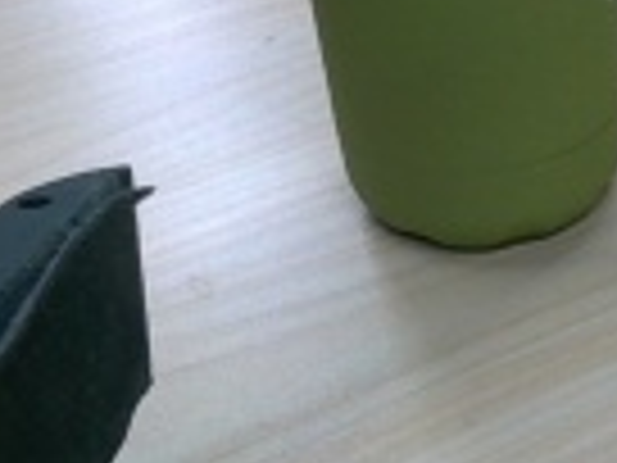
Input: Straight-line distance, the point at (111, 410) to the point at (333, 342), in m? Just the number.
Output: 0.126
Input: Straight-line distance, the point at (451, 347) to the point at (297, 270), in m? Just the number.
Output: 0.048
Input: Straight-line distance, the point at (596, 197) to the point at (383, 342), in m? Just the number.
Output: 0.063
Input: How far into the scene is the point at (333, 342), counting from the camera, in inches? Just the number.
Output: 8.6
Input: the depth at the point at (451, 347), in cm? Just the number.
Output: 20.8
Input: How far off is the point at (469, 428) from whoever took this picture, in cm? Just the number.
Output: 19.0
